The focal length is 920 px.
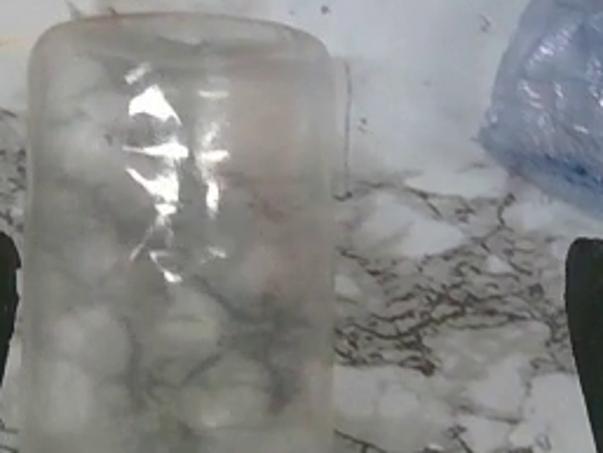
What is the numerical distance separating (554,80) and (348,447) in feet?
0.376

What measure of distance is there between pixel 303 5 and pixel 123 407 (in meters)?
0.117

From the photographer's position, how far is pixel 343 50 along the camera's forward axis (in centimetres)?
25.1

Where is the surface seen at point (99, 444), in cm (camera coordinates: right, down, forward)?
(-4.4, 4.7, 20.6)

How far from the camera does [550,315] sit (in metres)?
0.250

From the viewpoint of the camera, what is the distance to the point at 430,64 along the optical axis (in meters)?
0.250

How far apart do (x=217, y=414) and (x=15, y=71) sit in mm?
117

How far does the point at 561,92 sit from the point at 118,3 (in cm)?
12.6

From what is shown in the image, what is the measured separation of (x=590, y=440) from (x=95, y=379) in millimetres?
133

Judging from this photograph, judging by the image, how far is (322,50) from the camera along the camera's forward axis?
23.7cm

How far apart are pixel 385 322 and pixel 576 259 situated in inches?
4.43

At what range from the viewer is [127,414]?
20.5cm

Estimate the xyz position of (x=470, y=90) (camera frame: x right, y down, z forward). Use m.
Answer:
(0.046, -0.037, 0.249)

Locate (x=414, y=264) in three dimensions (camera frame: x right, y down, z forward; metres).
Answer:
(0.031, 0.010, 0.253)

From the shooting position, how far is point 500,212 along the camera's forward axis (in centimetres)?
25.0

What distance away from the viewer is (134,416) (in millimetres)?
205

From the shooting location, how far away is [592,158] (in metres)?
0.211

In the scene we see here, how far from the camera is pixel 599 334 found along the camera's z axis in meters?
0.132
